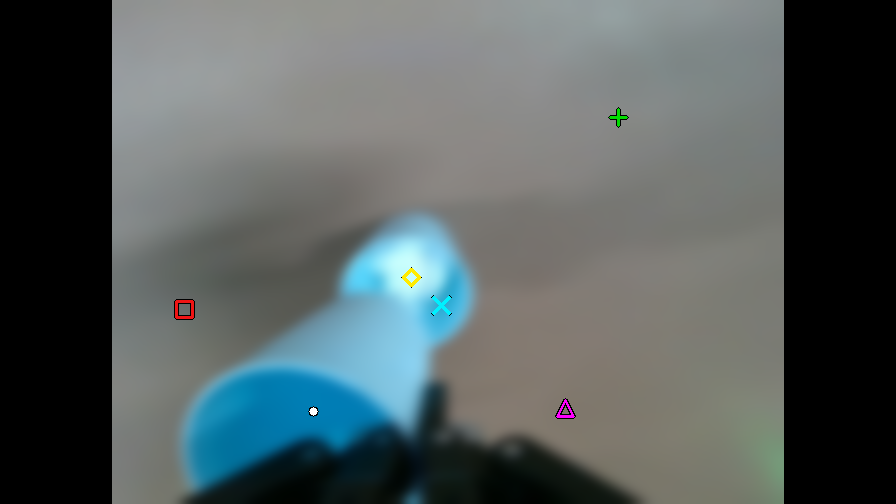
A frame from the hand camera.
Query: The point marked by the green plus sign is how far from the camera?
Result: 0.284 metres
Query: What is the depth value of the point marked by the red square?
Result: 0.333 metres
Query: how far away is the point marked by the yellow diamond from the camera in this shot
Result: 0.266 metres
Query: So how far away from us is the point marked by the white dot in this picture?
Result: 0.182 metres
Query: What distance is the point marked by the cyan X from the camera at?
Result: 0.274 metres
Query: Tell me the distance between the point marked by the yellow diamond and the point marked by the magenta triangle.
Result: 0.224 metres
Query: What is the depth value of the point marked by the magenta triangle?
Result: 0.386 metres
